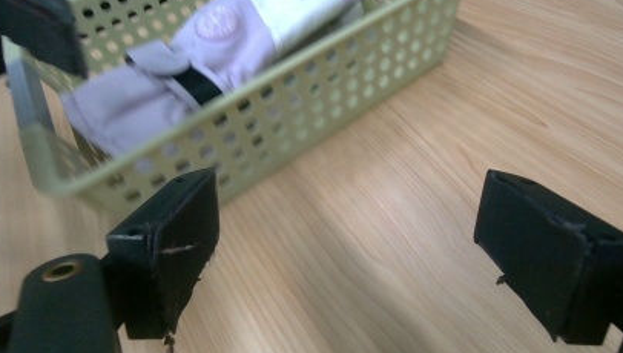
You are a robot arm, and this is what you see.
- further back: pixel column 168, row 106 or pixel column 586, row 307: pixel column 168, row 106
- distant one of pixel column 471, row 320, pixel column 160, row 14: pixel column 160, row 14
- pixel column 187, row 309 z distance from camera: 0.19 metres
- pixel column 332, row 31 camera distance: 0.24 metres
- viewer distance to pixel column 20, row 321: 0.05 metres
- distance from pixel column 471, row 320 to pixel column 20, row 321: 0.18 metres
